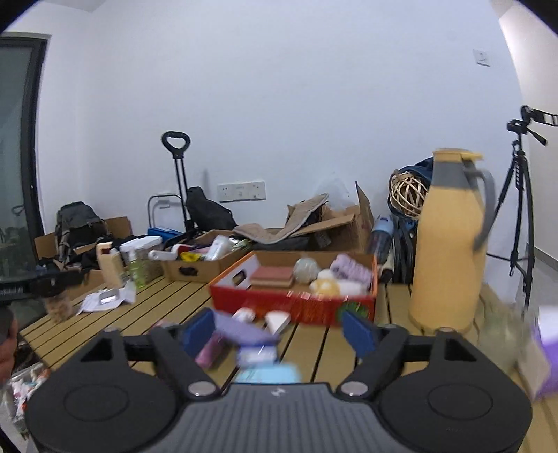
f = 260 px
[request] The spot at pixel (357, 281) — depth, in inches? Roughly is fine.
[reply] Roughly 22 in.
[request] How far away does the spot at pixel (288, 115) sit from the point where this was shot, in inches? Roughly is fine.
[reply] Roughly 43 in.
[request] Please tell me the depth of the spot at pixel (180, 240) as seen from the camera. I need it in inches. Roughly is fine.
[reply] Roughly 39 in.
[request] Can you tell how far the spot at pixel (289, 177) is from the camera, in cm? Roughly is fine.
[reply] Roughly 117 cm.
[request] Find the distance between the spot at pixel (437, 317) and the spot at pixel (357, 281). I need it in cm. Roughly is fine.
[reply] Roughly 21 cm.
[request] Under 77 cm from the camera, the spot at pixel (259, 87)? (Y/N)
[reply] N.
